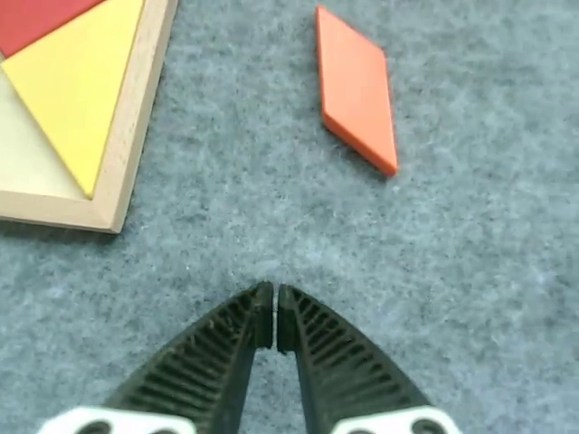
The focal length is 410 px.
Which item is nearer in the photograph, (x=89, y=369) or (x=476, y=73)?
(x=89, y=369)

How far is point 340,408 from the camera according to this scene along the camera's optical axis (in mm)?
80

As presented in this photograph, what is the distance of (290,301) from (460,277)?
6.4 cm

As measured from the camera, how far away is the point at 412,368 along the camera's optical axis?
0.447ft

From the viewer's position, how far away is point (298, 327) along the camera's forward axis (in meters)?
0.11

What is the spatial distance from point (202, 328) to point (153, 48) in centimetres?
11.4

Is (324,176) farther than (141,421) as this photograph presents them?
Yes

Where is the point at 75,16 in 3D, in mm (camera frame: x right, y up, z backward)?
(-90, 80, -163)

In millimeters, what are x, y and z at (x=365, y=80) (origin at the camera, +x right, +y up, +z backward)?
(25, 52, -155)

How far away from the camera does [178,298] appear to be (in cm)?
14.3

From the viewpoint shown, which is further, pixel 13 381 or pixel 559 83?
pixel 559 83

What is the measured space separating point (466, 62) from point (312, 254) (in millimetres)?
101

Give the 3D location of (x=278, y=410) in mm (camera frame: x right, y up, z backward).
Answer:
(-7, -63, -134)

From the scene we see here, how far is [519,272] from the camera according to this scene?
0.14 m

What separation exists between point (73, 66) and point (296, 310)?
12.8 centimetres

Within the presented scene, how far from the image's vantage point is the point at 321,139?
0.519ft

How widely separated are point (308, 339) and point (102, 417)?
1.83 inches

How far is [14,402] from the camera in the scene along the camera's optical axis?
0.14 m

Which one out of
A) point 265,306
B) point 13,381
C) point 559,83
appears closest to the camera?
point 265,306

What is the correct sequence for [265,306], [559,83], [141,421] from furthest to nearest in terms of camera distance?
[559,83] > [265,306] > [141,421]

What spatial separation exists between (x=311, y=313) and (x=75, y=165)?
0.10m

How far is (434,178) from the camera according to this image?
0.15 meters

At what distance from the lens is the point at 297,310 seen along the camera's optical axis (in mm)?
112
